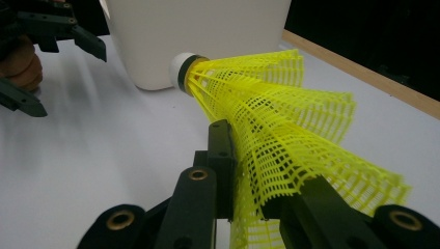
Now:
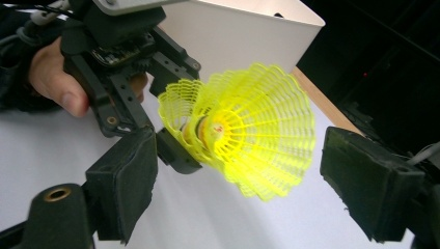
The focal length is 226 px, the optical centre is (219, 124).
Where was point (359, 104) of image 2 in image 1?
[387, 66]
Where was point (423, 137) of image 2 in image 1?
out of view
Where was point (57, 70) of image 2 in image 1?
out of view
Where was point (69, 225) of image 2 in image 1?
on the gripper
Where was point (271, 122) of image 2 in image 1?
moved
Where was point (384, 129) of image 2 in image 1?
[427, 84]
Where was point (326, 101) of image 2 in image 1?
[338, 60]
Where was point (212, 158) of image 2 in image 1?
moved
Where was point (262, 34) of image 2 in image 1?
out of view
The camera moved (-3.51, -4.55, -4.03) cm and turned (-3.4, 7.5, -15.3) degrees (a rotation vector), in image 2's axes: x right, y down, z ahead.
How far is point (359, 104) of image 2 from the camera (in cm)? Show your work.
Match in image 1: (387, 66)
Lens distortion: small
Without the rotation = (387, 66) rotated by (3.4, -7.5, 15.3) degrees = (357, 97)
Shift in y = 97 − 104 = -7 px, too small to triangulate
Depth ≈ 158.9 cm
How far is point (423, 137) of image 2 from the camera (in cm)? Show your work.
Match in image 1: out of view, so can't triangulate
Depth ≈ 136.7 cm
